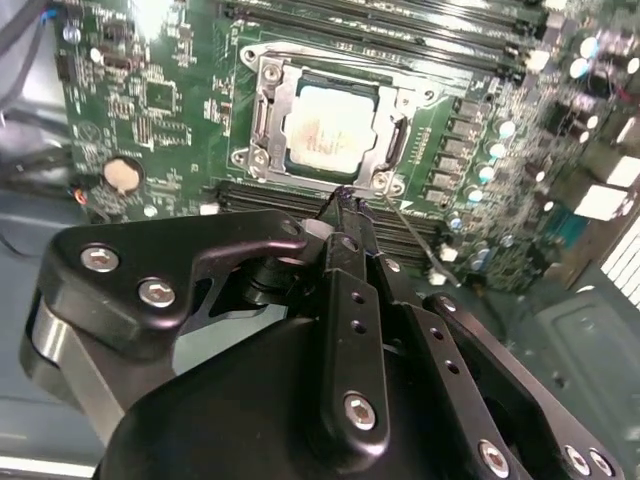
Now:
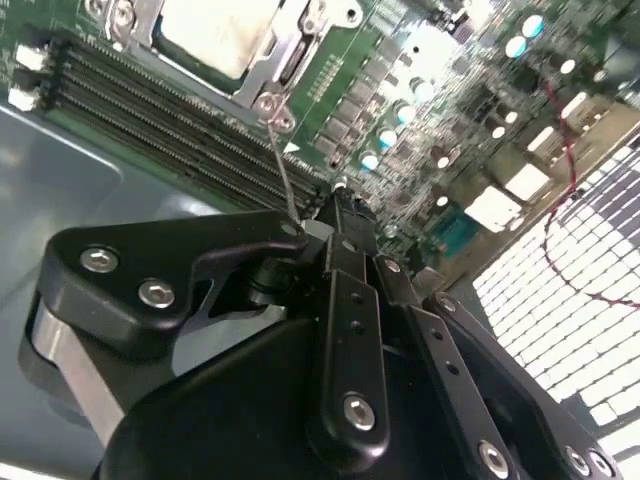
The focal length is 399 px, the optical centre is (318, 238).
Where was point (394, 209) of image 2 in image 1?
[505, 222]
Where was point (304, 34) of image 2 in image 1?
[396, 122]
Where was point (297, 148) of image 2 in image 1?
[410, 203]
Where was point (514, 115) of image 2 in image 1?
[595, 119]
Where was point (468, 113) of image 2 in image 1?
[550, 130]
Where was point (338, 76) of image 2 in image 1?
[430, 140]
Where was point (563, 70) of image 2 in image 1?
[630, 70]
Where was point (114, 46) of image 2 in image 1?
[258, 180]
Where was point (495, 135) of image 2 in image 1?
[582, 140]
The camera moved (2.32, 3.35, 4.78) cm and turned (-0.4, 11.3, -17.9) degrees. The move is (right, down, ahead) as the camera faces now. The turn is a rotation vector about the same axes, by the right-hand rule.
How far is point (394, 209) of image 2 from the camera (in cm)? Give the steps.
Match in image 1: (505, 222)
Lens distortion: small
Corrected for the turn = (505, 222) rotated by (0.4, -11.3, 17.9) degrees = (414, 263)
Shift in y = 263 - 209 = 54 px
Pixels from centre = 263 - 238 = 25 px
Depth = (focal length * move down - pixels from centre * move ahead) / shift = (399 * 3.35 - 25 * 4.78) / 54 = (1336.65 - 119.5) / 54 = 1217.15 / 54 = 22.5 cm
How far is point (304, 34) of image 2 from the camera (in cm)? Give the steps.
Match in image 1: (396, 122)
Lens distortion: small
Corrected for the turn = (396, 122) rotated by (0.4, -11.3, 17.9) degrees = (349, 139)
Shift in y = 139 - 34 = 105 px
Pixels from centre = 139 - 238 = -99 px
Depth = (focal length * move down - pixels from centre * move ahead) / shift = (399 * 3.35 - (-99) * 4.78) / 105 = (1336.65 - (-473.22)) / 105 = 1809.87 / 105 = 17.2 cm
